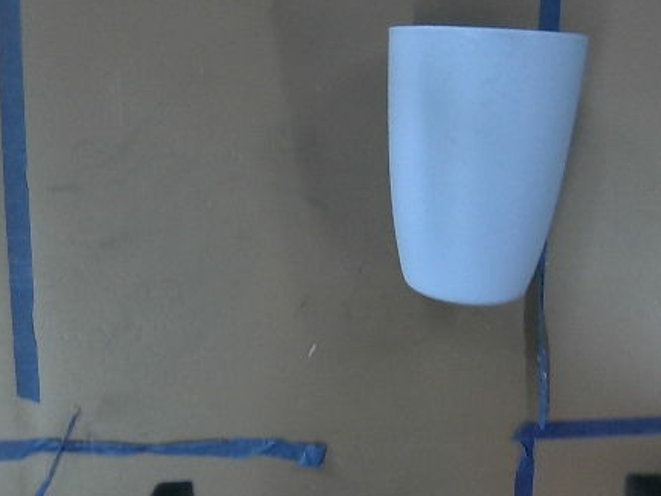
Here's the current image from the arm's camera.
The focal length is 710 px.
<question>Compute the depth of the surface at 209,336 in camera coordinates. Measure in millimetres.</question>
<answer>327 mm.</answer>
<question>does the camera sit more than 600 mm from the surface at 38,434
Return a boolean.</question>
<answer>False</answer>
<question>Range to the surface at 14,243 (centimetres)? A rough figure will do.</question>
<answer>31 cm.</answer>
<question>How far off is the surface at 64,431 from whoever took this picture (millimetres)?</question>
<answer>327 mm.</answer>
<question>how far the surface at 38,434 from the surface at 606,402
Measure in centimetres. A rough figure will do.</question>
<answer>27 cm.</answer>
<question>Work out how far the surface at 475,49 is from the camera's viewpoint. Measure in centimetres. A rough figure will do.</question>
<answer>25 cm.</answer>
